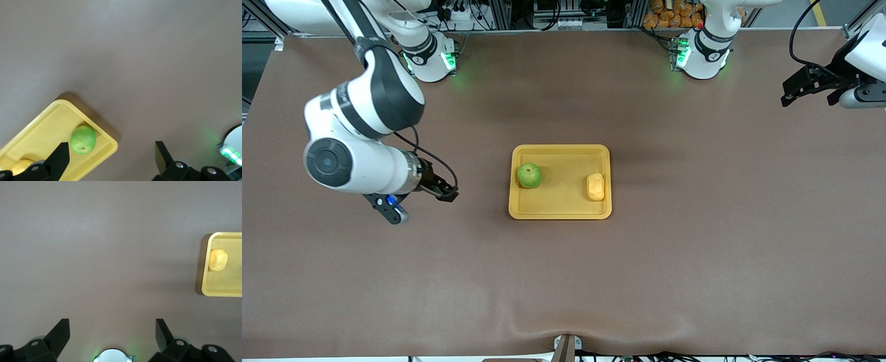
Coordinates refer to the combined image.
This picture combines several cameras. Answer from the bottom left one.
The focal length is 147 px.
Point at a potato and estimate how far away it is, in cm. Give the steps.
Position in the image: (218, 260)
Opposite edges: (216, 271), (220, 248)
Size in pixels = √((220 − 216)² + (271 − 248)²) = 23 px
Actual size ≈ 8.7 cm
Distance from the camera = focal length × actual size / size in pixels = 147 × 8.7 / 23 = 55.6 cm
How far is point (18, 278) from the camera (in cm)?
61.6
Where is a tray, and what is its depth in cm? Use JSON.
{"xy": [222, 292], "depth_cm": 59.7}
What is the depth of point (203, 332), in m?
0.644
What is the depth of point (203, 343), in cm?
65.4
